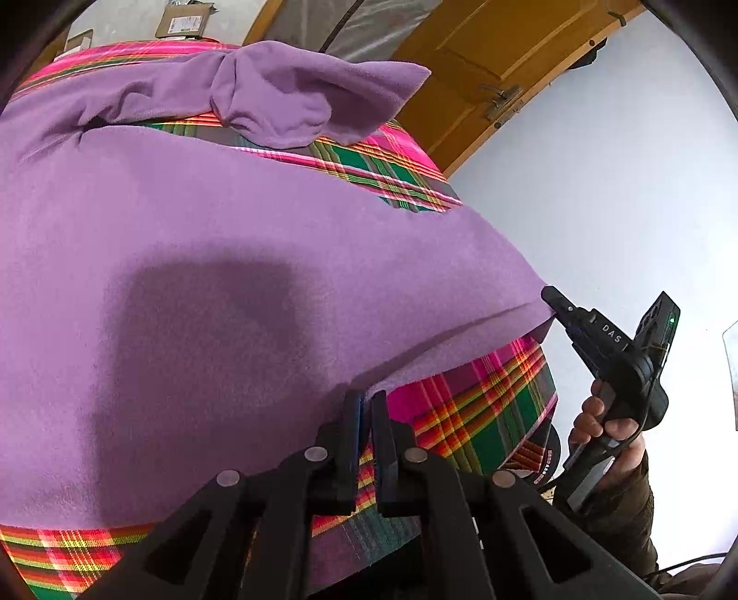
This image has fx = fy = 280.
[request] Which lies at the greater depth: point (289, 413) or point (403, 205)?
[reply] My answer is point (403, 205).
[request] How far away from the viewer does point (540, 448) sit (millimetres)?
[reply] It's roughly 232mm from the lens.
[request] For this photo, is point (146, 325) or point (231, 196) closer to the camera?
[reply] Point (146, 325), by the look of it.
